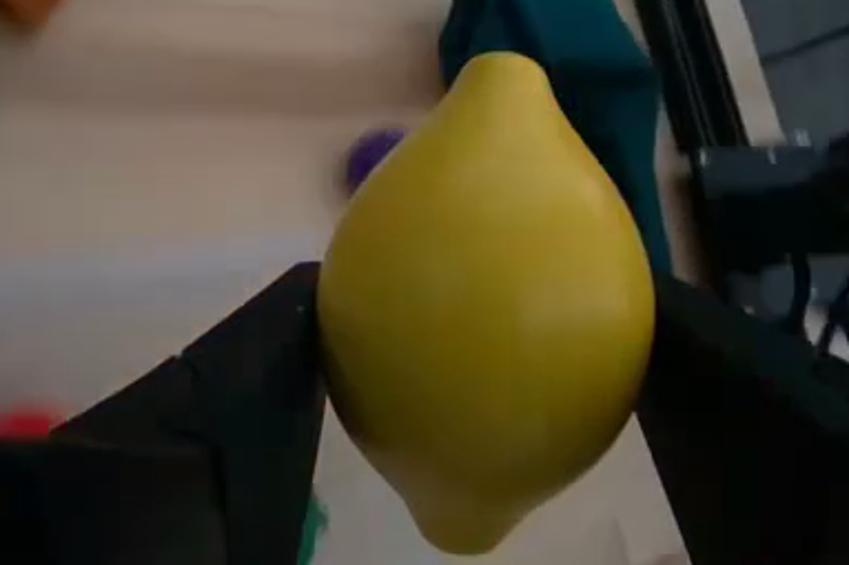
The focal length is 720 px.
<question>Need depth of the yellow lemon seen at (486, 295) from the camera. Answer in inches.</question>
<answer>3.1 inches from the camera.</answer>
